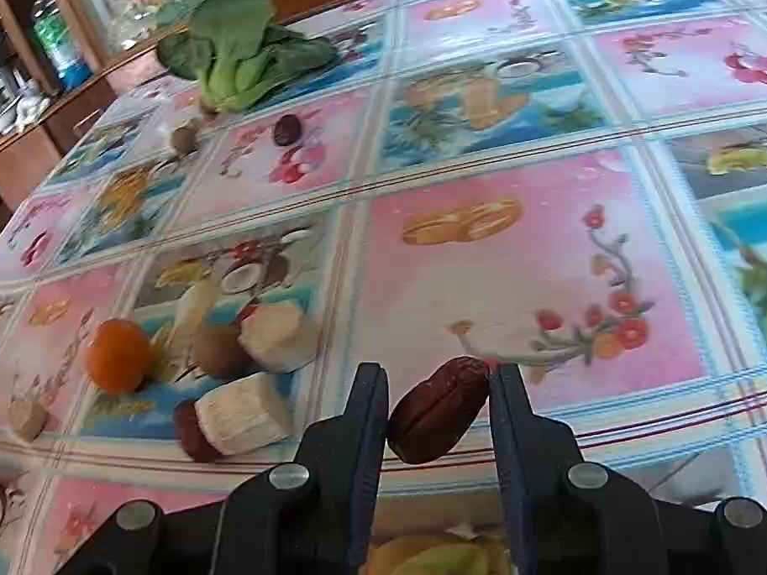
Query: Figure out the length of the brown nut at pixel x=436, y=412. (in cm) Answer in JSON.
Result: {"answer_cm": 3.0}
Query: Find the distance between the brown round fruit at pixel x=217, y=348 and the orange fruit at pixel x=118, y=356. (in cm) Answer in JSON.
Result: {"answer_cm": 5.1}
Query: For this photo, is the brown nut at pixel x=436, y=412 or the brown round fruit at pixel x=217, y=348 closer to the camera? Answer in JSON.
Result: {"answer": "brown nut"}
